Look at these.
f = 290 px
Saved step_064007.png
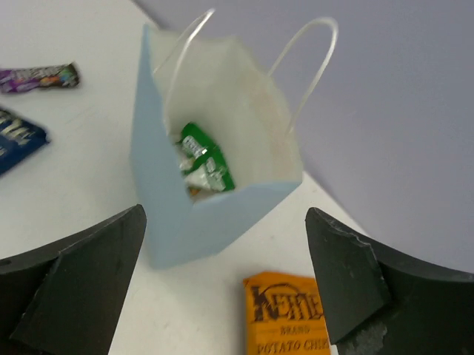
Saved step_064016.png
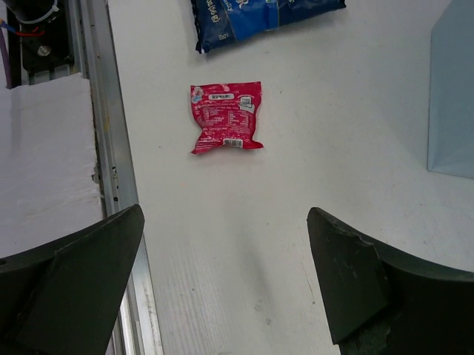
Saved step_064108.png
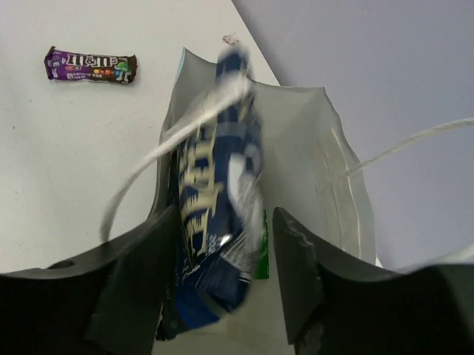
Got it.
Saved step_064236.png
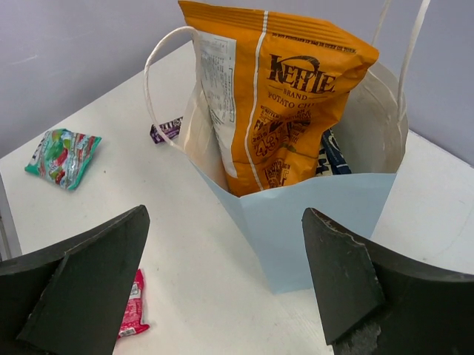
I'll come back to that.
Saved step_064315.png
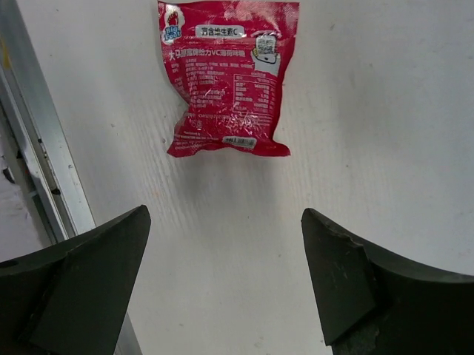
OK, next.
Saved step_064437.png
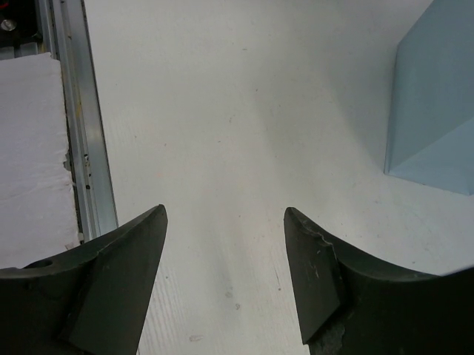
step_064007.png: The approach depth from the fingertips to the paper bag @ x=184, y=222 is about 5.2 cm.
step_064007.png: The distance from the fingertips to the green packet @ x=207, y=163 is 31.2 cm.
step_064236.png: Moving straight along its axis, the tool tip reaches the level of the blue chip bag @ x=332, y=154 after 14.0 cm.
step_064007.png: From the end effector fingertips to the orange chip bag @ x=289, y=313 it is 34.8 cm.
